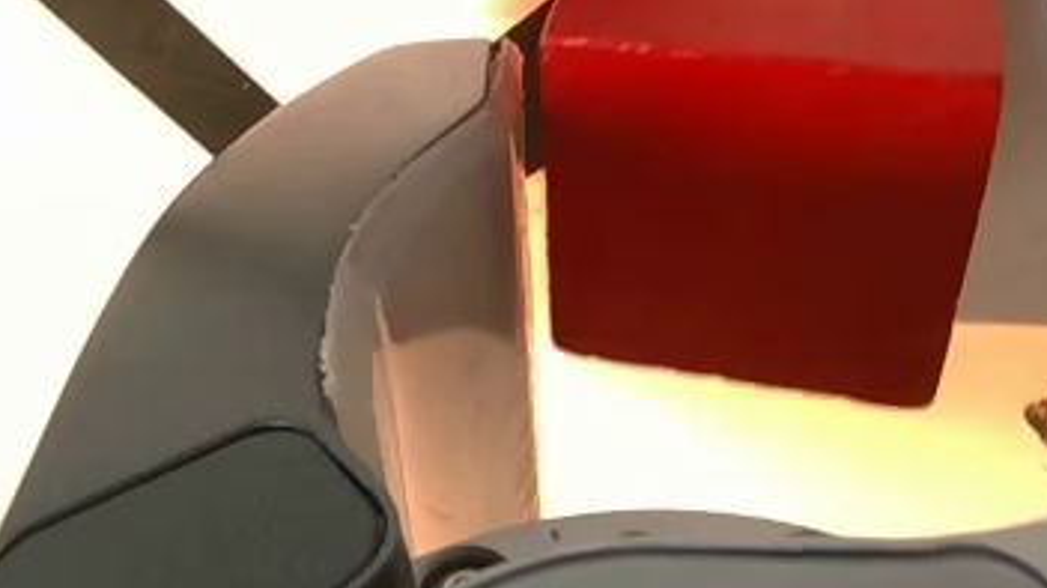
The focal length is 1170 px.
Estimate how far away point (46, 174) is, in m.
0.19
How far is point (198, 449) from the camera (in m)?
0.07
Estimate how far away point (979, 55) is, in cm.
9.6
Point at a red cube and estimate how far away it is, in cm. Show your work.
Location: (771, 49)
Opposite edges: (545, 109), (991, 154)
Apparent span = sqrt((991 - 545)^2 + (154 - 109)^2) = 448 px
Real span: about 3.8 cm
Depth = focal length * real span / apparent span = 1170 * 3.8 / 448 = 9.9 cm
